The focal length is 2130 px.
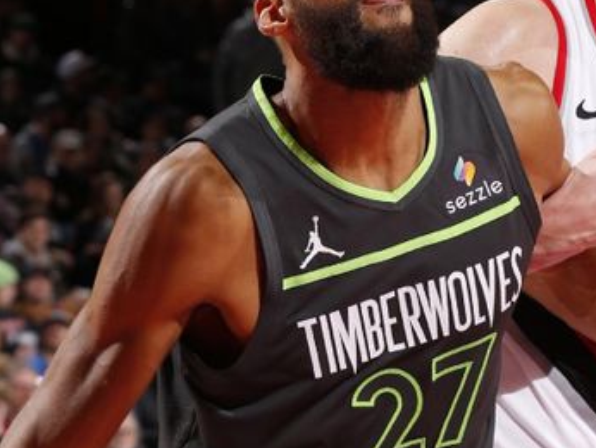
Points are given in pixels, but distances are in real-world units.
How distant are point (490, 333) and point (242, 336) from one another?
1.47 ft

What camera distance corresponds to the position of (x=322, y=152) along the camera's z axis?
138 inches

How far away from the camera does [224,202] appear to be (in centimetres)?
333

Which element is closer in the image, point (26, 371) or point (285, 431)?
point (285, 431)

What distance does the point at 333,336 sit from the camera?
3363mm

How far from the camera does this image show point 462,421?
3.51 metres

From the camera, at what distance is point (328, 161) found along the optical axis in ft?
11.5

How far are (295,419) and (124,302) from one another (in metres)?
0.35

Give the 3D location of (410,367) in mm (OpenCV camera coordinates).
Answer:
(182, 233, 3434)

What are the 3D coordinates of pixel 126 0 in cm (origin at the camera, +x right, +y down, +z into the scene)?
(-136, -177, 1701)

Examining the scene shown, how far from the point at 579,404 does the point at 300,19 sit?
3.94 ft

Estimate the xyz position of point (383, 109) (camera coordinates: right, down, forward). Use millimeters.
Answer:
(141, -189, 3515)

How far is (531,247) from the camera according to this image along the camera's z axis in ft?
11.9

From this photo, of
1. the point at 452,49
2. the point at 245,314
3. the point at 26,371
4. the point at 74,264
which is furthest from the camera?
the point at 74,264

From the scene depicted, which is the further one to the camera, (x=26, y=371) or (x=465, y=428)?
(x=26, y=371)

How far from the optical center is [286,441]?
133 inches

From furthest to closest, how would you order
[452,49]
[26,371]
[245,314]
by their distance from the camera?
[26,371] → [452,49] → [245,314]

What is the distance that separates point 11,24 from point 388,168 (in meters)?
12.4

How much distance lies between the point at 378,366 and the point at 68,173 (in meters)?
10.3

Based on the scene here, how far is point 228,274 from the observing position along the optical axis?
330 cm

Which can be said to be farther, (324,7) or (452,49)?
(452,49)

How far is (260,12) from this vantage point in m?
3.60

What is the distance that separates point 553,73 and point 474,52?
0.56 feet
